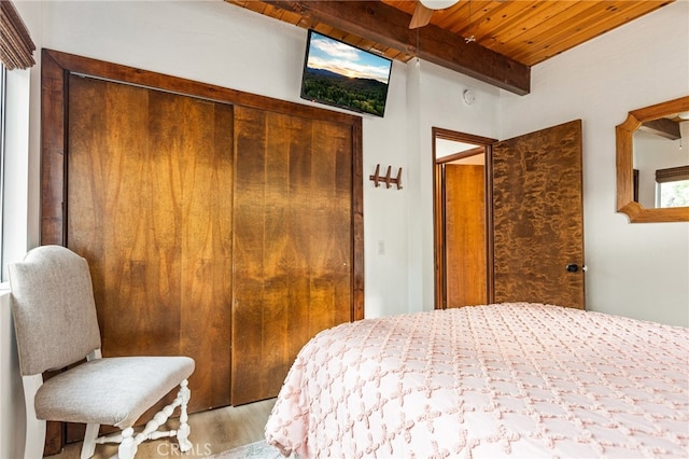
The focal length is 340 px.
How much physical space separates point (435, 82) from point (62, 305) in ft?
10.2

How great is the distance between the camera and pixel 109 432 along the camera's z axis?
1965 mm

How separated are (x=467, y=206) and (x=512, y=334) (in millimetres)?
3100

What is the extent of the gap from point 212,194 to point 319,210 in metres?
0.78

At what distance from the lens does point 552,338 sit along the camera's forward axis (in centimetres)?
137

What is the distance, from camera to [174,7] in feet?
7.04

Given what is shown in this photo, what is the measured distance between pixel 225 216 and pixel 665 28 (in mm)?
3259

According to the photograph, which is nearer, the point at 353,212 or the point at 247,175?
the point at 247,175

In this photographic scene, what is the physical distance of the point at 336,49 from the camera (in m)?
2.45

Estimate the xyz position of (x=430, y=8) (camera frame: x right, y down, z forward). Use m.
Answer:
(0.42, -1.09, 1.68)

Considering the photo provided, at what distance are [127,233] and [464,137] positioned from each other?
2.89 m

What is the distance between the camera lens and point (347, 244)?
108 inches

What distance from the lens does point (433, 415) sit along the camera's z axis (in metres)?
0.82

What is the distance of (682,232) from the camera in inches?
87.7

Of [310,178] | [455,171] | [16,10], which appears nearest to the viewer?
[16,10]

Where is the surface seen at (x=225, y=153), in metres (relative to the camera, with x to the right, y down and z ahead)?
(-0.81, -0.51, 2.31)

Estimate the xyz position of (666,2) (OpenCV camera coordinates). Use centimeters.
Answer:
(216, -152, 229)

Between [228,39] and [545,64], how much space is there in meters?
2.72

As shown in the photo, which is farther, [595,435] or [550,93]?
[550,93]

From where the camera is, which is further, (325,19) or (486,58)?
(486,58)

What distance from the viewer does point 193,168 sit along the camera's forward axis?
2191mm

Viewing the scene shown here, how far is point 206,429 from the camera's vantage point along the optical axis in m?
2.01

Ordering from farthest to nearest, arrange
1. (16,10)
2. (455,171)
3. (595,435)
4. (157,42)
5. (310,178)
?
(455,171) → (310,178) → (157,42) → (16,10) → (595,435)
